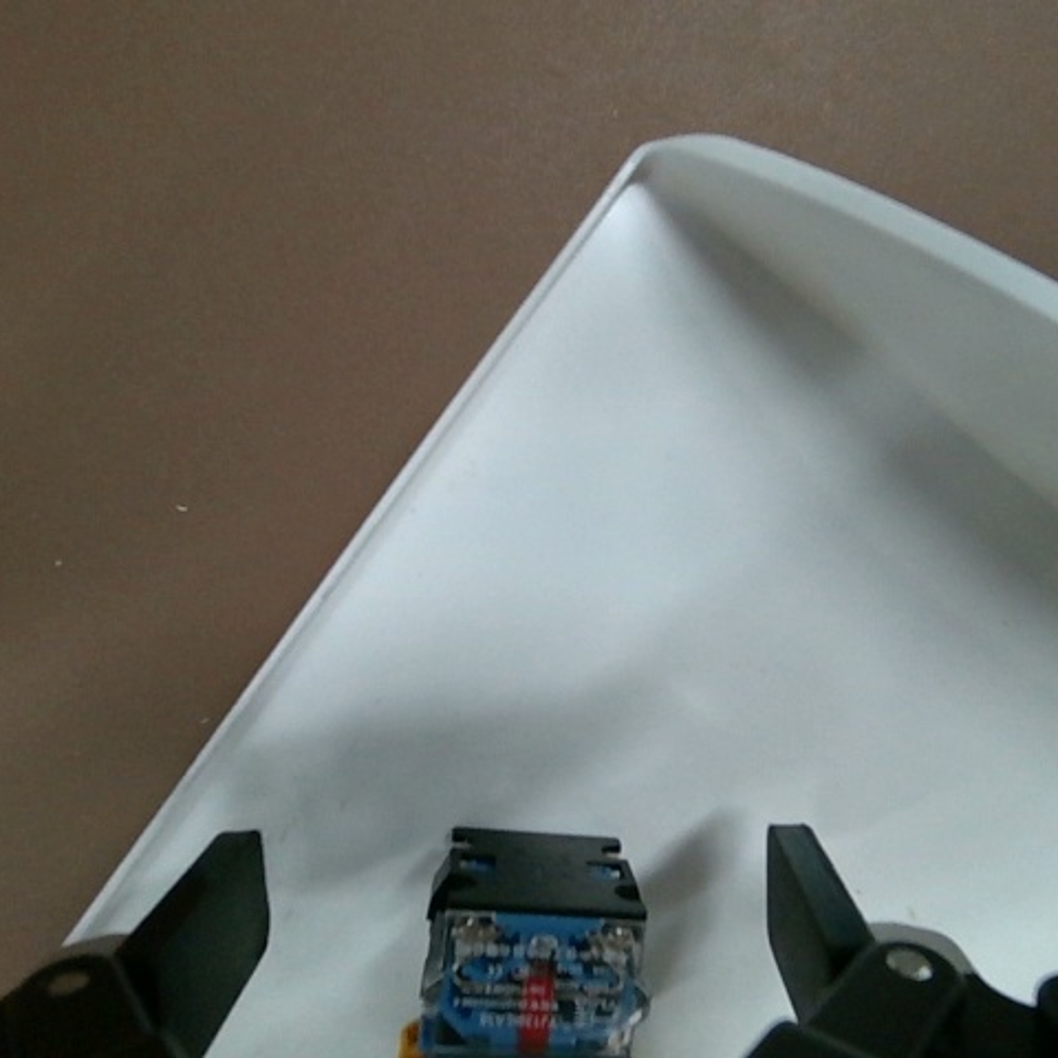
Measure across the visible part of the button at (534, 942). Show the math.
Real size ~ 3.6 cm
Opposite edges: (428, 942), (642, 942)
Size in pixels = 642 - 428 = 214 px
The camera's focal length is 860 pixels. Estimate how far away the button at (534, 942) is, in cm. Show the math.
Distance from the camera = focal length * real size / size in pixels = 860 * 3.6 / 214 = 14.5 cm
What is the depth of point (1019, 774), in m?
0.179
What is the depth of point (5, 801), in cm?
23.2
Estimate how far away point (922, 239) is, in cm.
12.9
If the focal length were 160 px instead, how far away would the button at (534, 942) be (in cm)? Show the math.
Distance from the camera = focal length * real size / size in pixels = 160 * 3.6 / 214 = 2.7 cm
